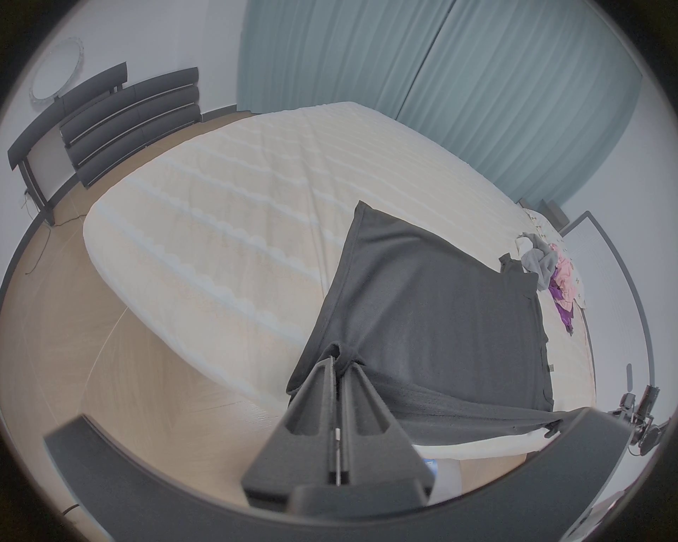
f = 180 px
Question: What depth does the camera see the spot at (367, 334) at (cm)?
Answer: about 20.0 cm

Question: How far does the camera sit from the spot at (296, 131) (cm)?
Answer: about 44.0 cm

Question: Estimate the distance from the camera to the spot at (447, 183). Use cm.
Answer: about 55.2 cm

